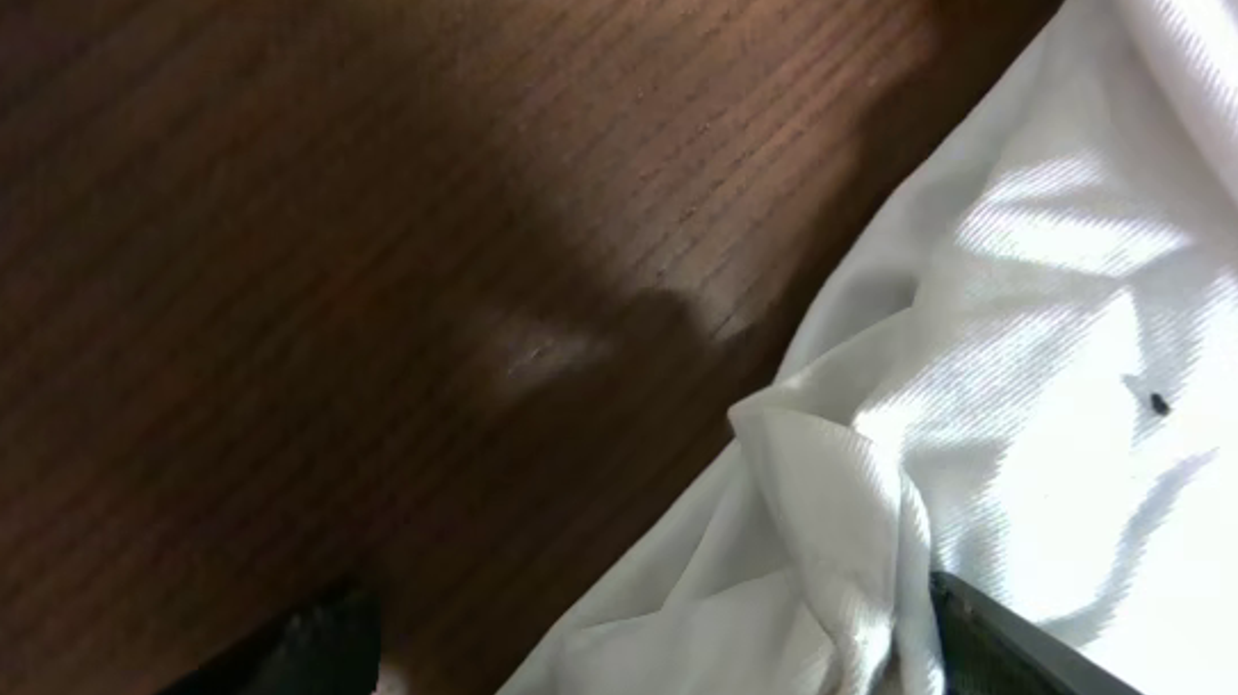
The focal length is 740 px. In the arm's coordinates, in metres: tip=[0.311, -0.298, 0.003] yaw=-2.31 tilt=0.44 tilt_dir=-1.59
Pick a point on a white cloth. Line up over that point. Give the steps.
White cloth: at (1109, 258)
Going straight down, the gripper lands at: (614, 579)
Offset right in the picture ≈ 0.071 m
Offset up in the picture ≈ 0.045 m
Picture right, in the arm's axes = (cos(yaw), sin(yaw)) = (cos(-2.31), sin(-2.31)) = (-0.674, -0.739)
Picture up, in the arm's axes = (-sin(yaw), cos(yaw)) = (0.739, -0.674)
Move = offset right × picture right + offset up × picture up = 0.071 × (-0.674, -0.739) + 0.045 × (0.739, -0.674) = (-0.015, -0.083) m
Target = tip + move = (0.311, -0.298) + (-0.015, -0.083) = (0.296, -0.381) m
Length of the move = √((-0.015)² + (-0.083)²) = 0.084 m
Already lined up (within 0.02 m)? 0.084 ≥ 0.02, so no
